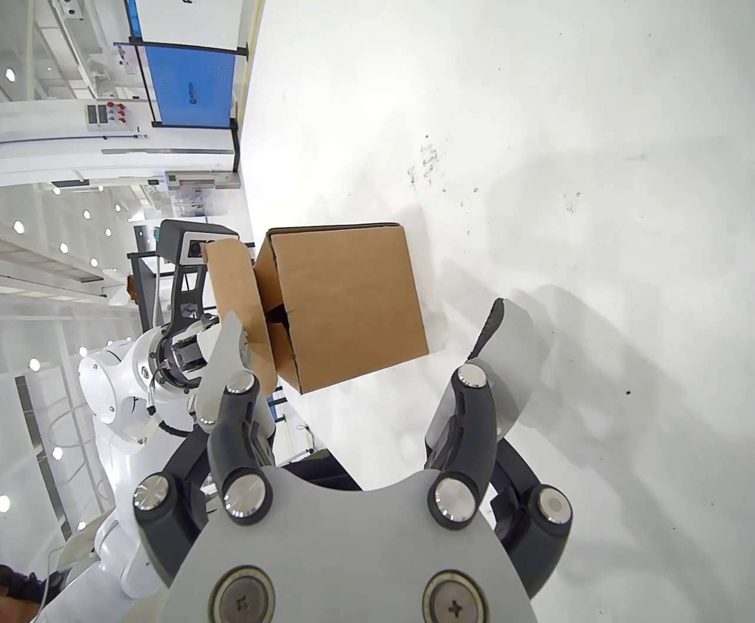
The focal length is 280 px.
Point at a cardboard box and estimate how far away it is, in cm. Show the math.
Location: (339, 301)
Endpoints: (323, 227), (354, 377)
Span in the image = √((354 − 323)² + (377 − 227)²) = 153 px
True span ≈ 8.2 cm
Distance = focal length × true span ÷ span in the image = 280 × 8.2 ÷ 153 = 15.0 cm
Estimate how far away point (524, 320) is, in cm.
10.4
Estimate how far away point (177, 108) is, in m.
2.828
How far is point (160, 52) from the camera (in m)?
2.246
